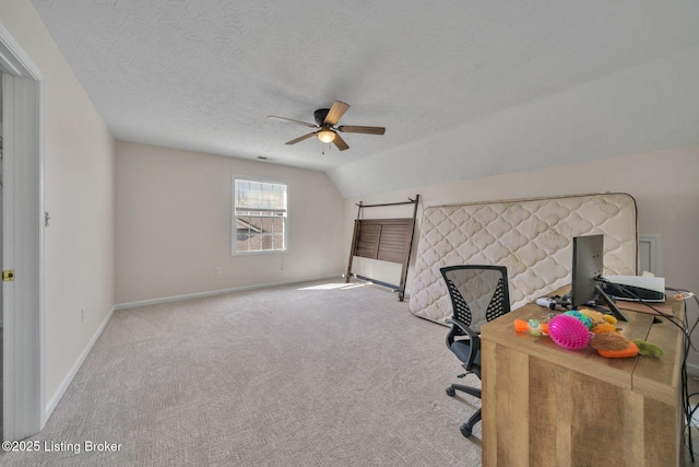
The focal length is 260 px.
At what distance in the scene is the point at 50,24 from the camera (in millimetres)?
1629

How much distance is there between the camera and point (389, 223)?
16.9ft

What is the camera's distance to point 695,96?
2016mm

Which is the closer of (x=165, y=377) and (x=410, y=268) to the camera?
(x=165, y=377)

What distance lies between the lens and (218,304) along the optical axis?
407 centimetres

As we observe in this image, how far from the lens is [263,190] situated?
516 centimetres

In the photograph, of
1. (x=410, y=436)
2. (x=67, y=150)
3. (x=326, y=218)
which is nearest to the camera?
(x=410, y=436)

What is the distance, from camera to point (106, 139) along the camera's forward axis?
10.6ft

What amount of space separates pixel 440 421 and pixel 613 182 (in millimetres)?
2988

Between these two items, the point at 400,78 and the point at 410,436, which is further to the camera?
the point at 400,78

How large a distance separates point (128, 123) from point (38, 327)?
264 centimetres

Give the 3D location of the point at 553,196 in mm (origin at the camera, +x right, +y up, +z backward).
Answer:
(2396, 437, -3000)

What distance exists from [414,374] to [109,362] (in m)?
2.80

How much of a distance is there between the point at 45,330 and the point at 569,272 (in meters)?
4.43

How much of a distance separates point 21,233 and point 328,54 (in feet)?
7.37

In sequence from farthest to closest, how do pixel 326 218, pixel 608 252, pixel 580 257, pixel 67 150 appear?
pixel 326 218, pixel 608 252, pixel 67 150, pixel 580 257

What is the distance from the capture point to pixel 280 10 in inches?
59.3

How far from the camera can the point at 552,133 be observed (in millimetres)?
2746

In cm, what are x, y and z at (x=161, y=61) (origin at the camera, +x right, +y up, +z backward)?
(-146, 133, -197)

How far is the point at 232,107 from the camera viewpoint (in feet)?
8.95

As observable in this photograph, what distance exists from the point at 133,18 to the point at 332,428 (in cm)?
285

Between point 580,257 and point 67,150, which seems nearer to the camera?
point 580,257

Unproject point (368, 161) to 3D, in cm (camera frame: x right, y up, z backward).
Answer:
(35, 132, -465)
